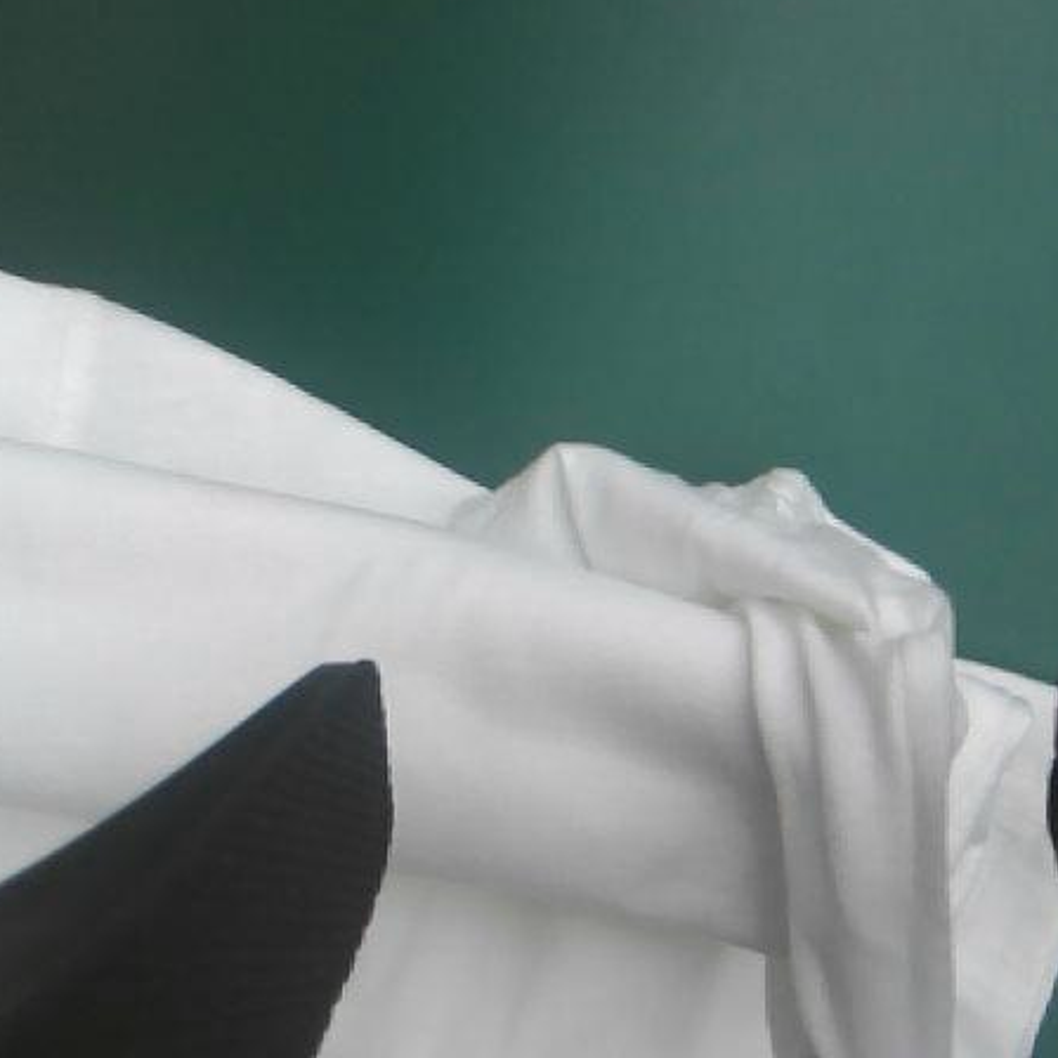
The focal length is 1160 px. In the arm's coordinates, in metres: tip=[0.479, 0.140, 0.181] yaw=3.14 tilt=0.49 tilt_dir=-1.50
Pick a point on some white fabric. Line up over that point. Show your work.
White fabric: at (697, 752)
Where the gripper would land: (720, 687)
Gap right in the picture ≈ -0.004 m
Gap up in the picture ≈ -0.010 m
Picture right, in the arm's axes = (cos(yaw), sin(yaw)) = (cos(3.14), sin(3.14)) = (-1.000, 0.002)
Picture up, in the arm's axes = (-sin(yaw), cos(yaw)) = (-0.002, -1.000)
Move = gap right × picture right + gap up × picture up = -0.004 × (-1.000, 0.002) + (-0.010) × (-0.002, -1.000) = (0.004, 0.010) m
New position = tip + move = (0.479, 0.140) + (0.004, 0.010) = (0.483, 0.150) m
Length of the move = √(0.004² + 0.010²) = 0.011 m
Lined up before moving (within 0.02 m)? 0.011 < 0.02, so yes
